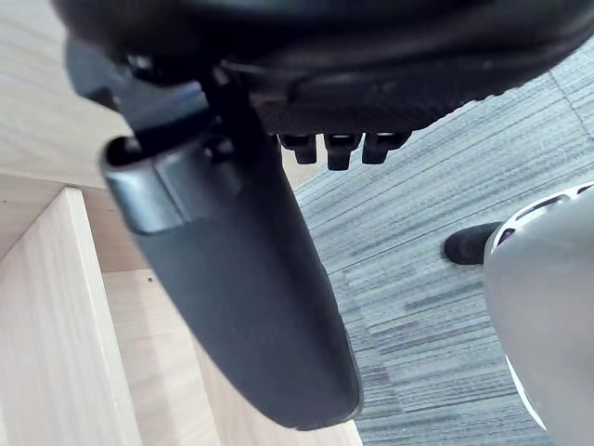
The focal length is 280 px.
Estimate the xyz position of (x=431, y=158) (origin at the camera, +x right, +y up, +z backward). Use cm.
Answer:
(27.0, 13.9, -59.2)

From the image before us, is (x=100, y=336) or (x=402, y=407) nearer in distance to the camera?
(x=100, y=336)

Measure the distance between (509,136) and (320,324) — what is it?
631mm

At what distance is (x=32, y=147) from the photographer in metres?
0.290

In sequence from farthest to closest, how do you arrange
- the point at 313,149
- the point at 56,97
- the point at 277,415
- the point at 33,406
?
the point at 33,406 > the point at 56,97 > the point at 313,149 > the point at 277,415

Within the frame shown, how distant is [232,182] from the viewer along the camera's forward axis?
0.049m

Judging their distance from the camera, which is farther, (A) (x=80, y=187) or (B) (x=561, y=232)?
(A) (x=80, y=187)

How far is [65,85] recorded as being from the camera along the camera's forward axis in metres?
0.260

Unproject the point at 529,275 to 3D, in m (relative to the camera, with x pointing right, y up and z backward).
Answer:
(0.104, -0.023, -0.129)

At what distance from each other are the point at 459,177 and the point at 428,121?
577 mm

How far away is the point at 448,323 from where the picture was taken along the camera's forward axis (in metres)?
0.565

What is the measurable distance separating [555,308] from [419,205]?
0.507 metres

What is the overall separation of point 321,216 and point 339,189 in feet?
0.269

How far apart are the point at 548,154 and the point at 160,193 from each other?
659 mm

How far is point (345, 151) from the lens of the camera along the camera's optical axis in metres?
0.121

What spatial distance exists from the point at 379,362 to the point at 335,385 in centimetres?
63.4

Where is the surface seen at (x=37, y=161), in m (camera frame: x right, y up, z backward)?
(-0.291, 0.069, -0.306)

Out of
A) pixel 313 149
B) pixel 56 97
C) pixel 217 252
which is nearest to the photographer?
pixel 217 252

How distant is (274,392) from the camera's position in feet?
0.228

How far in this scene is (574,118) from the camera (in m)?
0.485

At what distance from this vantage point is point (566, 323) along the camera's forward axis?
0.375ft

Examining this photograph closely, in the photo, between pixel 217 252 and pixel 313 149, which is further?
pixel 313 149

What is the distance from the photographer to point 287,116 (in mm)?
63
